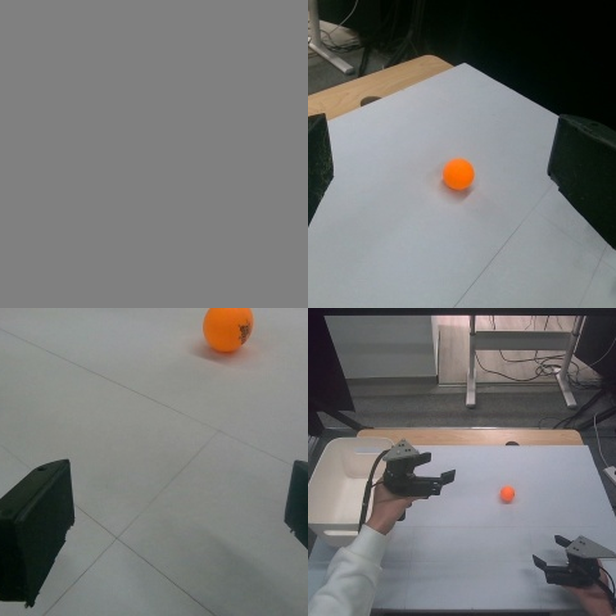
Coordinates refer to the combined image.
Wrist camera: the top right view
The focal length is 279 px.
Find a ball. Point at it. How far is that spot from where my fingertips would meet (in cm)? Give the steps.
Where the fingertips would meet: pixel (435, 142), depth ≈ 10.8 cm
Ball: pixel (458, 174), depth ≈ 34.3 cm
Forward = object depth - fingertip depth = 34.3 - 10.8 = 23.5 cm
Right of the fingertips ≈ 3.9 cm
Down from the fingertips ≈ 2.9 cm
Straight-line distance = √(forward² + right² + down²) = √(23.5² + 3.9² + 2.9²) = 24.0 cm
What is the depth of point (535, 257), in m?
0.317
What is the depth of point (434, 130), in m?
0.449
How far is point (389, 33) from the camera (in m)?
1.831
